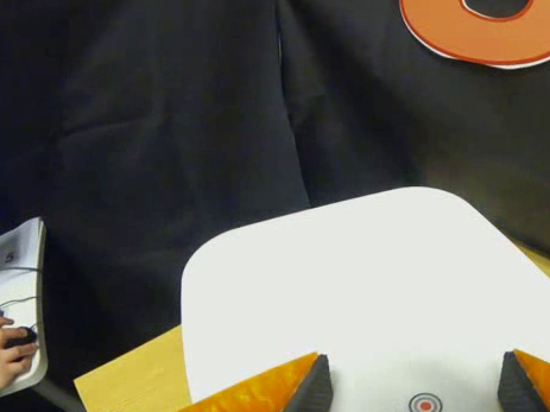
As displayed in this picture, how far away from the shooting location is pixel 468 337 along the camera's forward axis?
154 mm

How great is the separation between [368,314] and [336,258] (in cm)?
4.9

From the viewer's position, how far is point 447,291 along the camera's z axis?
180 millimetres

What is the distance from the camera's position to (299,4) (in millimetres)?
590

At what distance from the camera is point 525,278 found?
0.551ft

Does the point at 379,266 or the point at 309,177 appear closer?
the point at 379,266

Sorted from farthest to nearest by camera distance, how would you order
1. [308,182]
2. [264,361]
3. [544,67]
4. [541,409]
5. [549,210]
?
[308,182] → [549,210] → [544,67] → [264,361] → [541,409]

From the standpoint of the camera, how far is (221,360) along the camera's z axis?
0.593 feet

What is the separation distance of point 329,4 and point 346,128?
0.246m

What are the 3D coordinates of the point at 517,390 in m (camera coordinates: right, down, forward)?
(0.079, 0.078, 0.100)

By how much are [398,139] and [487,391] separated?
0.473m

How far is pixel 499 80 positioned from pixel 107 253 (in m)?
0.852

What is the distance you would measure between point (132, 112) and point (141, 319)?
58.1 centimetres

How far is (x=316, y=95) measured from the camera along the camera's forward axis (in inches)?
25.61

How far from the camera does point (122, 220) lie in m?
0.795

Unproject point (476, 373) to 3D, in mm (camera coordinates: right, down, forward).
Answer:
(84, 88, 138)

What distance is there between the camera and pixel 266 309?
0.665 feet

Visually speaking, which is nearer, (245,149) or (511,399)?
(511,399)

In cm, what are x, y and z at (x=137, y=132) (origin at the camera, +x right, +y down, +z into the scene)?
(-28.3, -15.5, 70.5)

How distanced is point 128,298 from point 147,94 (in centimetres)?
54.3

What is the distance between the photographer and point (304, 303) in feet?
0.656

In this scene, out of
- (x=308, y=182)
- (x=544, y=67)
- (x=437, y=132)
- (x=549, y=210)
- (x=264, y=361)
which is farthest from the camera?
(x=308, y=182)

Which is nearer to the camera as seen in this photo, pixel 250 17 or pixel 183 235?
pixel 250 17
